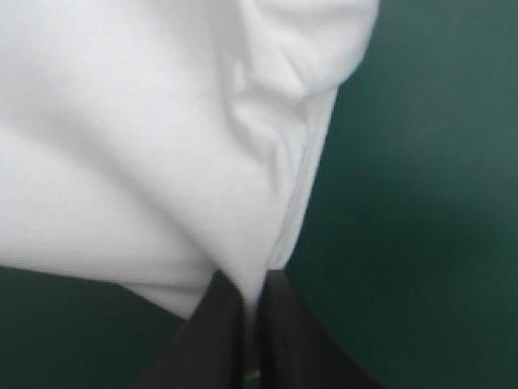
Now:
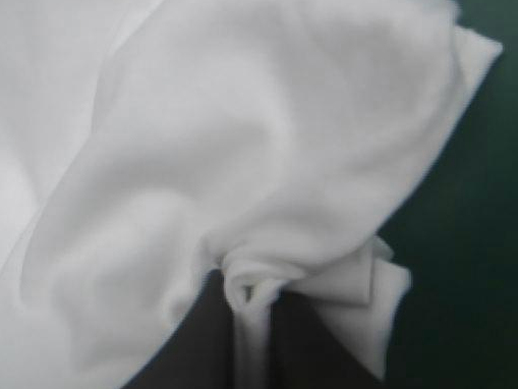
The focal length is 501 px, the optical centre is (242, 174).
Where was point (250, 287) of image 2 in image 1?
moved
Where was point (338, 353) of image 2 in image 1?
on the gripper
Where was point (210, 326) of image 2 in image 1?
on the gripper
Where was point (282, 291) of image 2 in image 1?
on the gripper
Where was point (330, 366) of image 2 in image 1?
on the gripper
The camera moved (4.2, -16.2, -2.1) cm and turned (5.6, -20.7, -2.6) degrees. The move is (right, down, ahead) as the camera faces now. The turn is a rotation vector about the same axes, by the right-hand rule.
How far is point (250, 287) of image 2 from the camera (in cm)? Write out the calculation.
In image 1: it moved, so can't triangulate
Estimated depth ~ 11.4 cm
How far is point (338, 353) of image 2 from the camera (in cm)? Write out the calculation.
In image 1: it moves with the camera, so can't triangulate
Estimated depth ~ 8.2 cm
